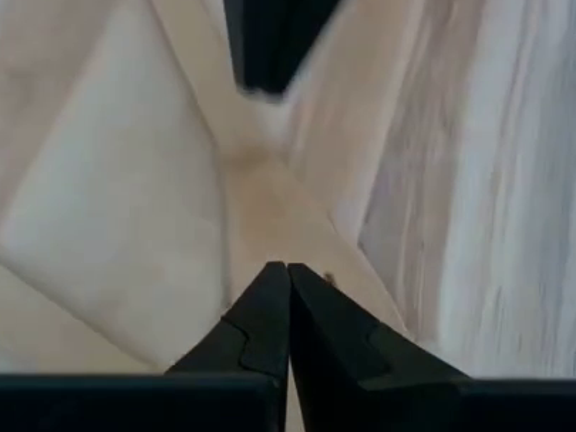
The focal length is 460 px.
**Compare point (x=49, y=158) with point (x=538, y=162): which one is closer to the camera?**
Point (x=49, y=158)

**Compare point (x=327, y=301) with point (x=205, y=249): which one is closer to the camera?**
Point (x=327, y=301)

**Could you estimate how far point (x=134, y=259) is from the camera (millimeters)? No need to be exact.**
~169 mm

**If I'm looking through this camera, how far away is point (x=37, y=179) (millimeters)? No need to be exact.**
~170 mm

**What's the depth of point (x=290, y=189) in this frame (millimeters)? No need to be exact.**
~188 mm

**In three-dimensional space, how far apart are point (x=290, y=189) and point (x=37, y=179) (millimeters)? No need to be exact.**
~99 mm

